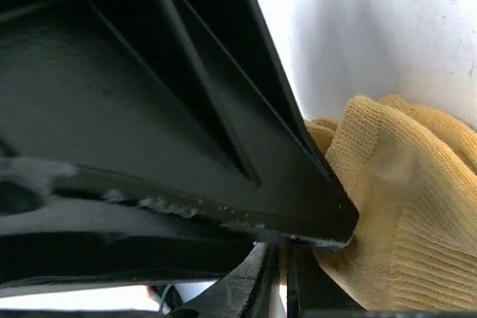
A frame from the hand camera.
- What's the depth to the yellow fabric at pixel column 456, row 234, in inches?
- 3.5 inches
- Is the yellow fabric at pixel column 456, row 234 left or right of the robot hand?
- right
